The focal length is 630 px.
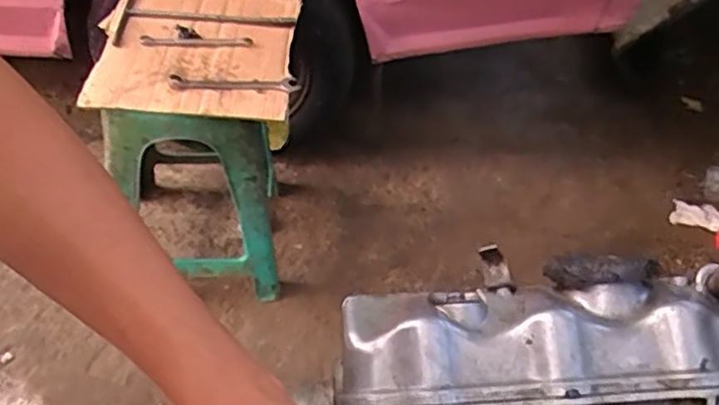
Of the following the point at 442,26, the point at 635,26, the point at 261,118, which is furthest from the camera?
the point at 635,26

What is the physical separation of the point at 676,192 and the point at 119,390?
1.37 meters

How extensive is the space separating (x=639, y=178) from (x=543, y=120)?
27.8 cm

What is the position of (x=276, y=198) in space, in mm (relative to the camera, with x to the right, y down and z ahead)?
(-191, -9, 1447)

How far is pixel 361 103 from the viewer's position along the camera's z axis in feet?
5.15

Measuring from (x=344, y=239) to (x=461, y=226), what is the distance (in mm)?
273

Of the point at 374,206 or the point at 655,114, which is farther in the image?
the point at 655,114

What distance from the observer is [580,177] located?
158.7 cm

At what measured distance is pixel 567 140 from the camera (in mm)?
1637

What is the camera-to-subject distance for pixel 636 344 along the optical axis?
0.34 m

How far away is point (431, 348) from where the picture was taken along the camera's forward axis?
1.101 feet

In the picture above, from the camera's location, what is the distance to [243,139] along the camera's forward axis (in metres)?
1.01

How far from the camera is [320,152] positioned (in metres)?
1.59

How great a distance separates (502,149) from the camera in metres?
1.64

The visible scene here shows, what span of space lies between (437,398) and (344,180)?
1192 millimetres

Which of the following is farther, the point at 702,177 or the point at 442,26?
the point at 702,177

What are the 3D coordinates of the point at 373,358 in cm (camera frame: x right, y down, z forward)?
(0.7, 8.4, 34.2)

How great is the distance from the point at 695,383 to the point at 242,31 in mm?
922

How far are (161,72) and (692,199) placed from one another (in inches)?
50.64

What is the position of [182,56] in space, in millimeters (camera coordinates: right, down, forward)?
(-287, -236, 1027)

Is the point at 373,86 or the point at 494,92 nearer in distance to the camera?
the point at 373,86

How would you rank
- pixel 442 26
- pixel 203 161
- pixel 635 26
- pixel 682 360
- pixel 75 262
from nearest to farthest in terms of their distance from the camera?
pixel 75 262
pixel 682 360
pixel 442 26
pixel 203 161
pixel 635 26

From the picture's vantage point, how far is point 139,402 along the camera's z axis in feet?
3.69
